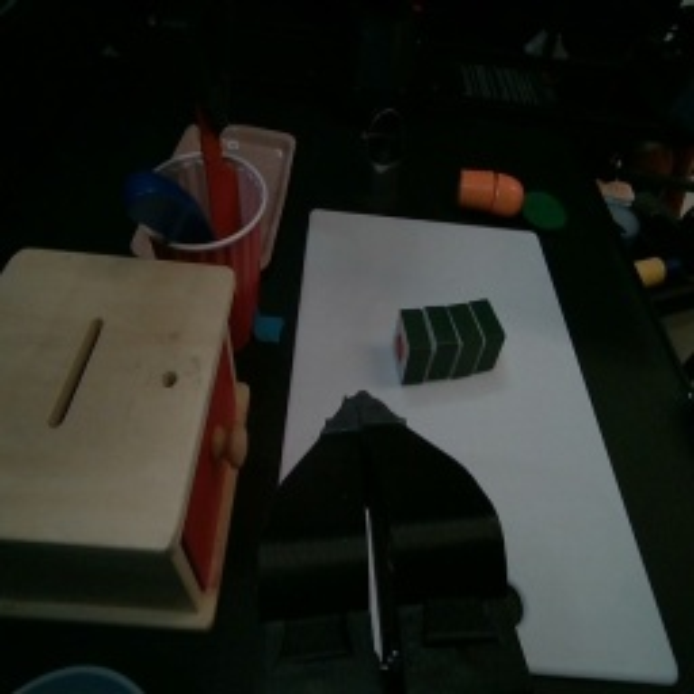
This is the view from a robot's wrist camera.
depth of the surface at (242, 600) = 0.071 m.
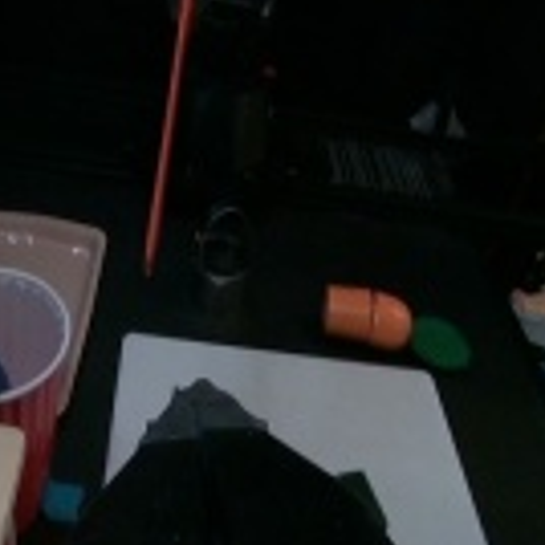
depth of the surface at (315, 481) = 0.098 m.
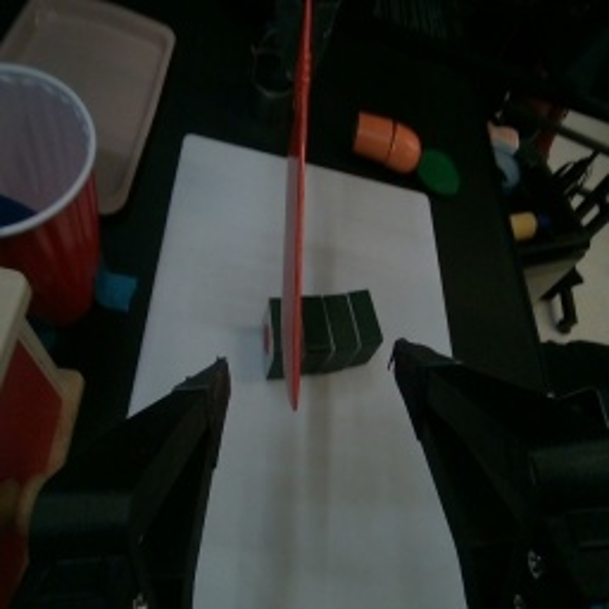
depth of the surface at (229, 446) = 0.267 m.
